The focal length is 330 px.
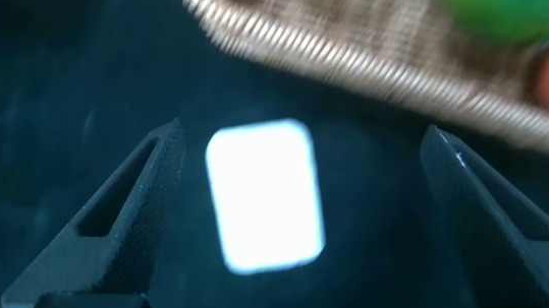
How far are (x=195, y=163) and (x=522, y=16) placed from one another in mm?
188

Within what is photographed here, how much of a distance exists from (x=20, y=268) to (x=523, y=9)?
1.030ft

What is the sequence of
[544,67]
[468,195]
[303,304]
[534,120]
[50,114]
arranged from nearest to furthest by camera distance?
1. [468,195]
2. [534,120]
3. [544,67]
4. [50,114]
5. [303,304]

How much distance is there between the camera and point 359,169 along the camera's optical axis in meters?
0.21

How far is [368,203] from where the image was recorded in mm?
217

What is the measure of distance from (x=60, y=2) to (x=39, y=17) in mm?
15

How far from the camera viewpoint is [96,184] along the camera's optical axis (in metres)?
0.20

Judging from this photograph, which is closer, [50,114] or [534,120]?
[534,120]

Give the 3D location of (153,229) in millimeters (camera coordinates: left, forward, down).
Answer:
(35, 97, 22)

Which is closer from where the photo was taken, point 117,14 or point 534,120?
point 534,120

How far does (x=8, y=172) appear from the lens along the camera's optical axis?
0.20m

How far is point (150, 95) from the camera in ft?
0.65

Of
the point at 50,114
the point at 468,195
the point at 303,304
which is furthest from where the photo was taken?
the point at 303,304

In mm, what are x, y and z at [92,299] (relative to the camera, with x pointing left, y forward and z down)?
(36, 65, 29)

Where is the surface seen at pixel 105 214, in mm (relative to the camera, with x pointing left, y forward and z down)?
(44, 86, 16)

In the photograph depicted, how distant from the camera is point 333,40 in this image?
194 millimetres

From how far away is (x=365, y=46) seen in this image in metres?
0.20

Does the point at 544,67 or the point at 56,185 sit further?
the point at 56,185

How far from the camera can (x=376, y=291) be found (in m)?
0.23

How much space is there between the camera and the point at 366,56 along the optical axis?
13.5 centimetres

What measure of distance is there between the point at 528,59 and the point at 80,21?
0.27 metres

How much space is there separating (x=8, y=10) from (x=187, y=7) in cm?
10.0

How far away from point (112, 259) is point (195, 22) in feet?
0.51
